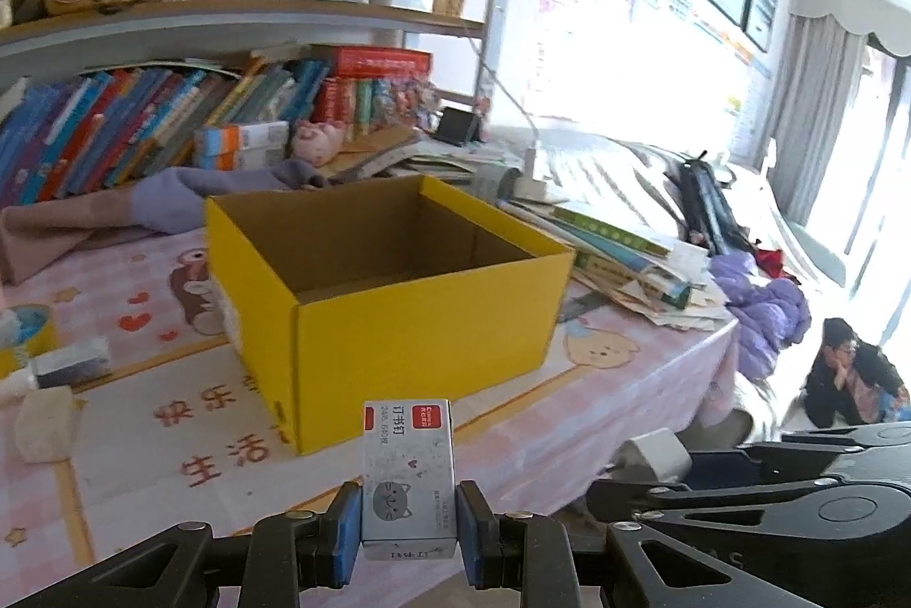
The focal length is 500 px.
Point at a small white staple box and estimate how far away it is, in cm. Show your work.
Location: (407, 477)
Endpoints: (361, 480), (454, 479)
Span in the image = sqrt((454 - 361)**2 + (480 - 479)**2) = 93 px
True span ~ 2.8 cm
Distance from the camera = focal length * true span / span in the image = 500 * 2.8 / 93 = 15.1 cm
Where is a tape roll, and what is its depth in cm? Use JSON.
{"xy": [16, 341], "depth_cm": 32.9}
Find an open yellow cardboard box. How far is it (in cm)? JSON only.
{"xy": [411, 321], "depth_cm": 31.7}
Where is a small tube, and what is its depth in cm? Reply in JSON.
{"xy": [57, 368], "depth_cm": 32.7}
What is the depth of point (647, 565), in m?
0.075
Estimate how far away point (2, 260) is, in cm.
45.3
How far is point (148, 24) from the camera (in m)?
0.537
